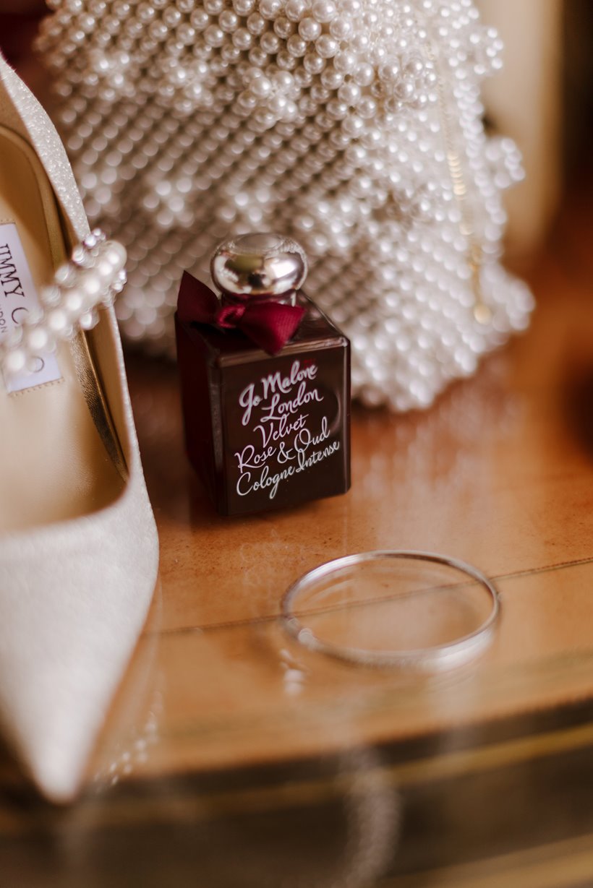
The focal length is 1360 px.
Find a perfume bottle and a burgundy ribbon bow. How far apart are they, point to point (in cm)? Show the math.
Perfume bottle: pixel (263, 380), depth ~ 43.4 cm
Burgundy ribbon bow: pixel (239, 315), depth ~ 43.2 cm
Difference across the image ~ 2.2 cm
Depth difference = 43.4 - 43.2 = 0.2 cm
Total distance = sqrt(difference across the image**2 + depth difference**2) = sqrt(2.2**2 + 0.2**2) = 2.2 cm
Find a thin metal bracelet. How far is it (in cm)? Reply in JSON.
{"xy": [393, 657], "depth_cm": 39.4}
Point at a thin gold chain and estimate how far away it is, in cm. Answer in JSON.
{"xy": [461, 201], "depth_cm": 52.7}
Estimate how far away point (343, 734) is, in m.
0.38
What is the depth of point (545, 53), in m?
0.58
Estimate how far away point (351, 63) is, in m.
0.44
